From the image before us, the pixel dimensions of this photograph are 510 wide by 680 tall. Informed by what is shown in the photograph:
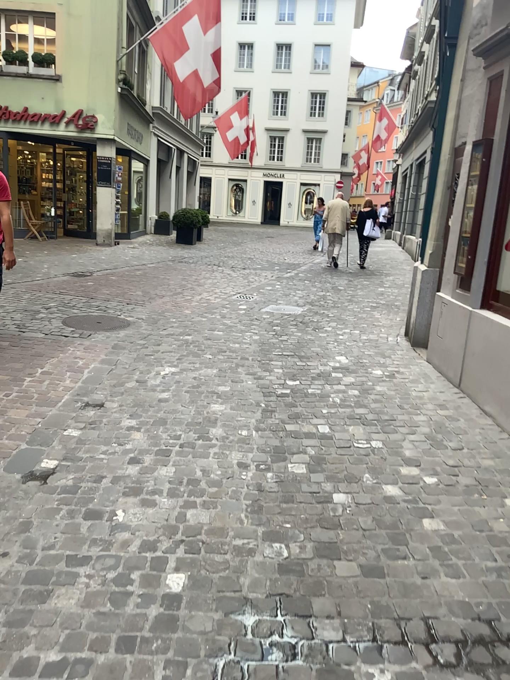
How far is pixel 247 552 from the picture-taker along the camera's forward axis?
89.8 inches

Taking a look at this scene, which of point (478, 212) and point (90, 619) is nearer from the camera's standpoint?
point (90, 619)

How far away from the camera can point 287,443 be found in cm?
332

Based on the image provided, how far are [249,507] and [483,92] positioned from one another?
359cm

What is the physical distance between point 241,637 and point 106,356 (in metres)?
3.31

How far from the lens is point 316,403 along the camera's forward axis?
13.1ft

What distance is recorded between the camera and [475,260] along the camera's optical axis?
4281mm

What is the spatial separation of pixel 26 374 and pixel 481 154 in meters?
3.77

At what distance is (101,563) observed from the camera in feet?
7.09

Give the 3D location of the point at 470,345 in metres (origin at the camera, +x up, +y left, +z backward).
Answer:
(-0.10, -1.63, -4.26)

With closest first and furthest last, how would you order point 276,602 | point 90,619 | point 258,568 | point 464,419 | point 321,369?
point 90,619, point 276,602, point 258,568, point 464,419, point 321,369

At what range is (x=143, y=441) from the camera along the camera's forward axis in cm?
328

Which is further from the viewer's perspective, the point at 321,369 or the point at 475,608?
the point at 321,369

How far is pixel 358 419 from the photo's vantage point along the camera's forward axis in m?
3.72

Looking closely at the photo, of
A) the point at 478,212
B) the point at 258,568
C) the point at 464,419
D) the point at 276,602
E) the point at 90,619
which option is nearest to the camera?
the point at 90,619

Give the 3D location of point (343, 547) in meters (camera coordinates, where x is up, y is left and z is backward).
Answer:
(-0.89, -0.37, -2.34)

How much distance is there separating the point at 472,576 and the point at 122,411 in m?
2.32

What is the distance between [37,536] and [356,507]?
141cm

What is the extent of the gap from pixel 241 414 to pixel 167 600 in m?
1.82

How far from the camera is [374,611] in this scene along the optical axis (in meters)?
1.97

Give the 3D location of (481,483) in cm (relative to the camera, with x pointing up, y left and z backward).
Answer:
(-78, -117, -292)

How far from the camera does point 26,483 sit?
9.02 feet
